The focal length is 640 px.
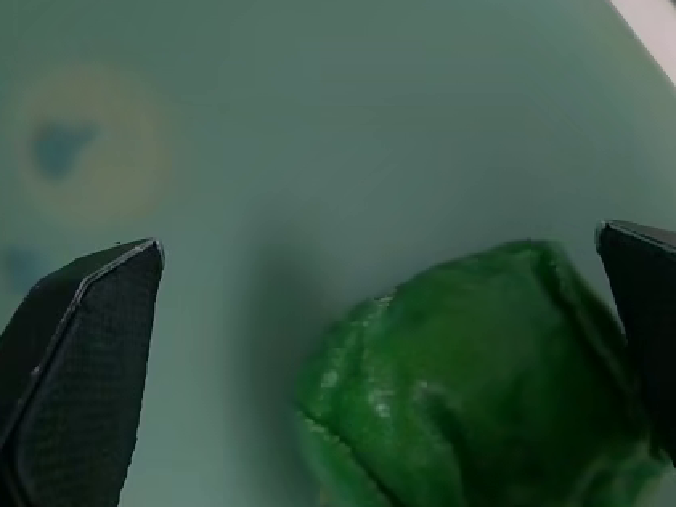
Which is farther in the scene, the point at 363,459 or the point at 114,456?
the point at 363,459

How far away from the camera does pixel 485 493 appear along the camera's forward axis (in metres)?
0.096

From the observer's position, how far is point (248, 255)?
141 millimetres

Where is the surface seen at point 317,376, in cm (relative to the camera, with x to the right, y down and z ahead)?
(-0.4, 2.1, 11.1)

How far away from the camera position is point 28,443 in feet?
0.192

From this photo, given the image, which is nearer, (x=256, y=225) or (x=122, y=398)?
(x=122, y=398)

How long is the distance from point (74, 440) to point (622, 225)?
79 mm

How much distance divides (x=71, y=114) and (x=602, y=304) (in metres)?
0.130

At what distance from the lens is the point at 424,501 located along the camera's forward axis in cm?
9.6

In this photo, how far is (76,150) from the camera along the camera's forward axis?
0.502 ft

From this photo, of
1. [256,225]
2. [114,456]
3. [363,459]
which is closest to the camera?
[114,456]

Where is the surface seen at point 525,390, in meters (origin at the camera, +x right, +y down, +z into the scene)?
(0.029, 0.021, 0.100)

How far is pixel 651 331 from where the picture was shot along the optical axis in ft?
0.285

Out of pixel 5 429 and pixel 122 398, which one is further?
pixel 122 398

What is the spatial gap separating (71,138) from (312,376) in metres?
0.090

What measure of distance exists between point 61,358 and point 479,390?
0.204 feet

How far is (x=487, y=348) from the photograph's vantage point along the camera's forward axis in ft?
0.335

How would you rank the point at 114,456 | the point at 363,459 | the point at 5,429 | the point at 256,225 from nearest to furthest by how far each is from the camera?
the point at 5,429 < the point at 114,456 < the point at 363,459 < the point at 256,225

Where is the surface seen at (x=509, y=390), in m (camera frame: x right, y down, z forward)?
(0.026, 0.021, 0.100)

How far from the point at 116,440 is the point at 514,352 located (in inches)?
2.38

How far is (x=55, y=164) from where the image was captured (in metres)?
0.151

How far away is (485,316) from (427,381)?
0.047 ft

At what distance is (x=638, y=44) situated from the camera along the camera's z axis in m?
0.195
